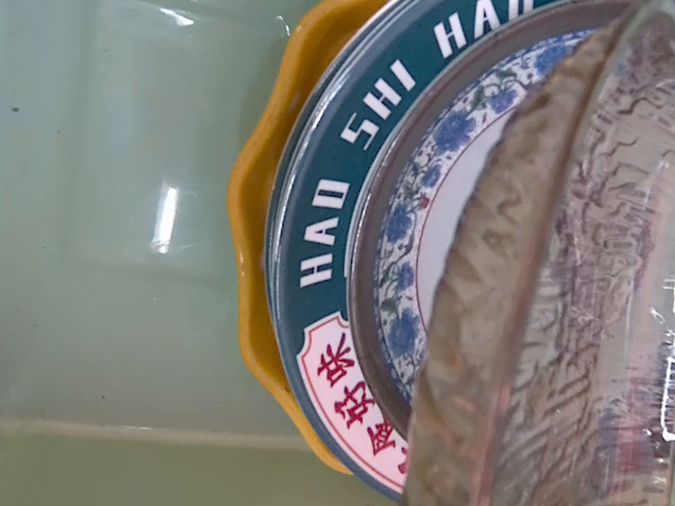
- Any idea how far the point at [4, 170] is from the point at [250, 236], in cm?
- 7.8cm
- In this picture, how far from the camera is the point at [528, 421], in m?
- 0.129m
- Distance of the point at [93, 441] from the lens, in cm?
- 22.9cm
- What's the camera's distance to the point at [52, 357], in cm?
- 22.0cm
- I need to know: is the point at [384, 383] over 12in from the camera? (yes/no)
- no
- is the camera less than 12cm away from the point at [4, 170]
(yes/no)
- no
